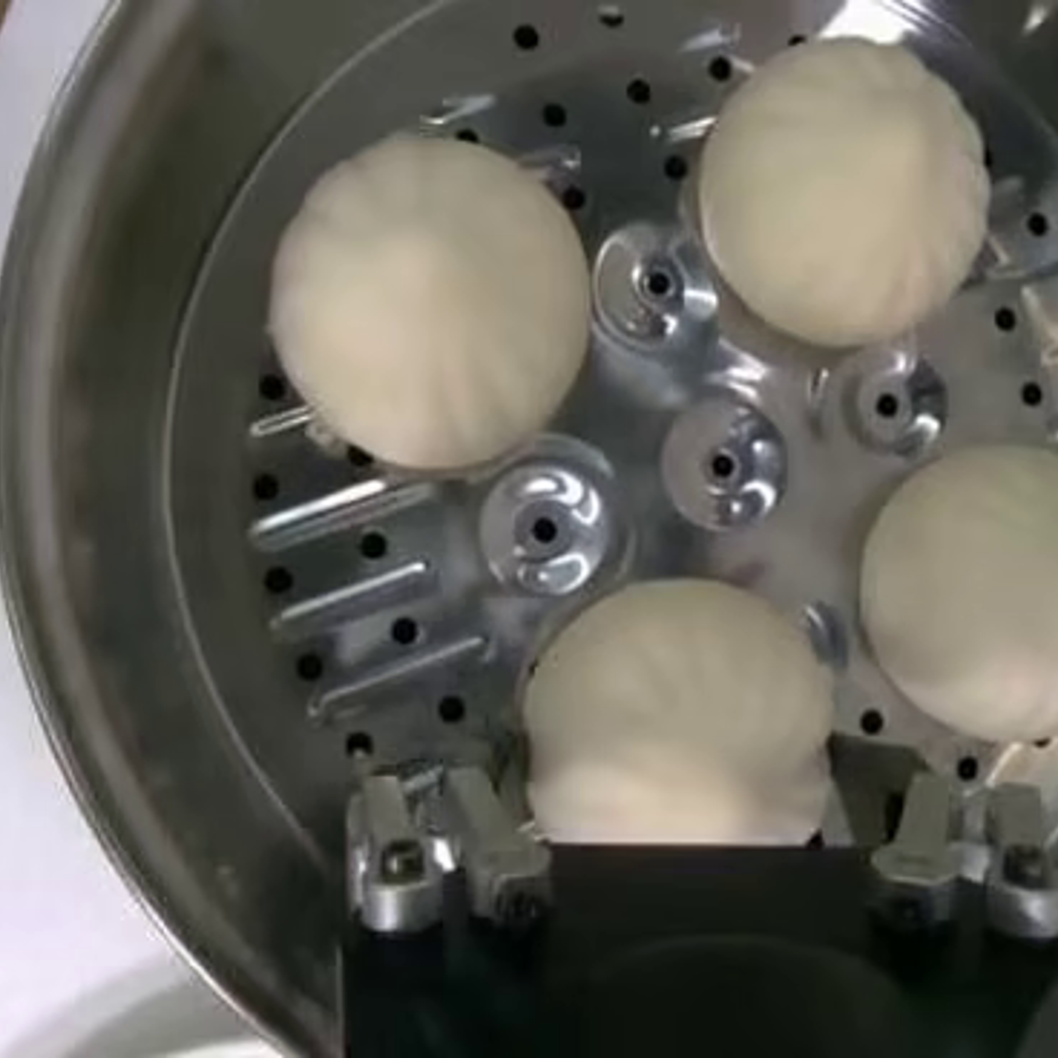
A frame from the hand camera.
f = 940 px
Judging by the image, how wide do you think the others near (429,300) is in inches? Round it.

3 inches

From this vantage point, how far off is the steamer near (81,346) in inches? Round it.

7 inches

